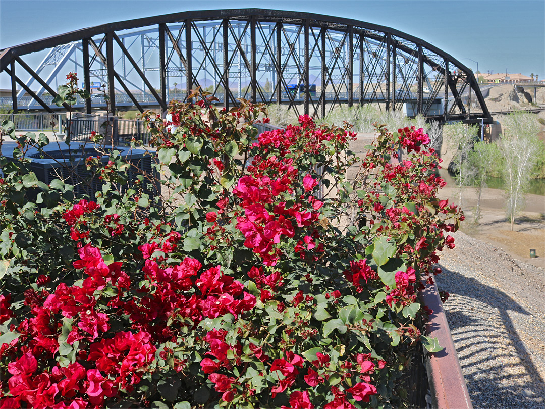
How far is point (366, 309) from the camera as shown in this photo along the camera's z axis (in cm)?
196

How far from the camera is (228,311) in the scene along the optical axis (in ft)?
5.73

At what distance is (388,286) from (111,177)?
1933 mm

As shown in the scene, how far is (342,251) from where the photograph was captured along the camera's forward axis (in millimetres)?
2504

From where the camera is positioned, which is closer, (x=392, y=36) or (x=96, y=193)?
(x=96, y=193)

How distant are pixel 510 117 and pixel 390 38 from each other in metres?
19.8

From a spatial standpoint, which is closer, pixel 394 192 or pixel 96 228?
pixel 96 228

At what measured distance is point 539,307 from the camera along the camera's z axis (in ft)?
30.5

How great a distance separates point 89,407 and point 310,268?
1173mm

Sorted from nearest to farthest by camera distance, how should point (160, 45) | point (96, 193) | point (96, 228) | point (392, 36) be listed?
point (96, 228) < point (96, 193) < point (160, 45) < point (392, 36)

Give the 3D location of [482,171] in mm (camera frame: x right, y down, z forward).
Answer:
(17388, -2734, 36969)

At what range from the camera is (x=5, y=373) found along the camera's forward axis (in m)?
1.71

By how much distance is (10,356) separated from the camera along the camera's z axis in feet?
5.65

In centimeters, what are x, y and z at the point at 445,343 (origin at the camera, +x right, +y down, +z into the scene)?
(93, 74, 239)

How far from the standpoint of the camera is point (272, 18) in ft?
89.6

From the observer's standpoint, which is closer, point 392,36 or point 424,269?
point 424,269

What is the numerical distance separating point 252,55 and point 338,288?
80.0ft

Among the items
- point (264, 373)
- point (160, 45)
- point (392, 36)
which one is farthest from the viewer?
point (392, 36)

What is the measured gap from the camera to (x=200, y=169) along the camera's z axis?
2.38 m

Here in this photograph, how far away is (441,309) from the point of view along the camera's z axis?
2.72m

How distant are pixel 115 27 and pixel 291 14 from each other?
40.7 ft

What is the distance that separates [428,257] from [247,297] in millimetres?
1322

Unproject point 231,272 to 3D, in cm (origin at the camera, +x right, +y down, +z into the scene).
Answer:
(-18, 31, 203)
